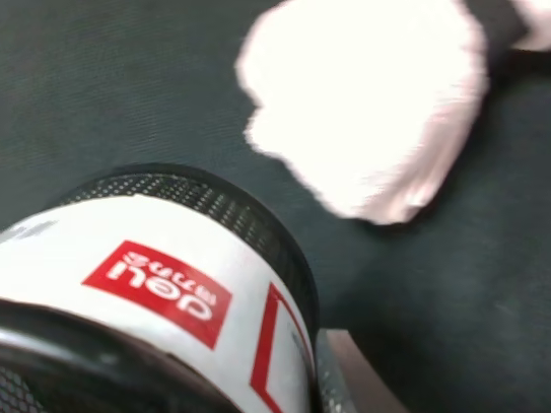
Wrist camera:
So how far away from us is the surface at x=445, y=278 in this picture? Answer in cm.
31.4
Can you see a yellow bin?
no
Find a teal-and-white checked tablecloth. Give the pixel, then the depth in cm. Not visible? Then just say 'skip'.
skip
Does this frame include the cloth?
yes
